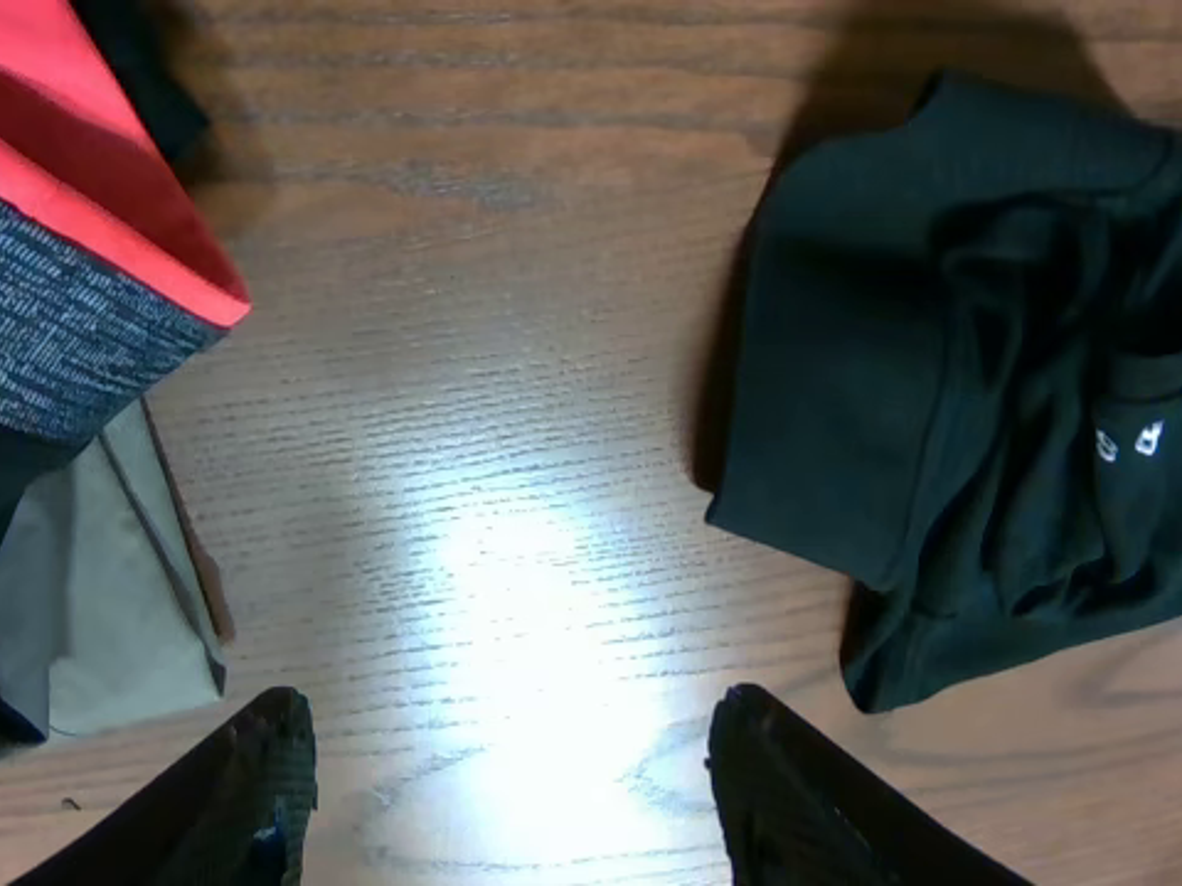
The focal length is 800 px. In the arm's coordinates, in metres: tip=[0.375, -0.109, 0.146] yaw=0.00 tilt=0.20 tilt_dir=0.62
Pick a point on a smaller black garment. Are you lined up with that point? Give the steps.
Smaller black garment: at (1015, 419)
Where the gripper would land: (427, 385)
Error right in the picture ~ 0.172 m
Error up in the picture ~ -0.007 m
Picture right, in the arm's axes = (cos(yaw), sin(yaw)) = (cos(0.00), sin(0.00)) = (1.000, 0.000)
Picture up, in the arm's axes = (-sin(yaw), cos(yaw)) = (0.000, 1.000)
Move = error right * picture right + error up * picture up = 0.172 * (1.000, 0.000) + (-0.007) * (0.000, 1.000) = (0.172, -0.007) m
Goal = tip + move = (0.375, -0.109) + (0.172, -0.007) = (0.547, -0.116) m
Distance to move = sqrt(0.172**2 + (-0.007)**2) = 0.172 m
Lined up (within 0.02 m)? 0.172 >= 0.02, so no
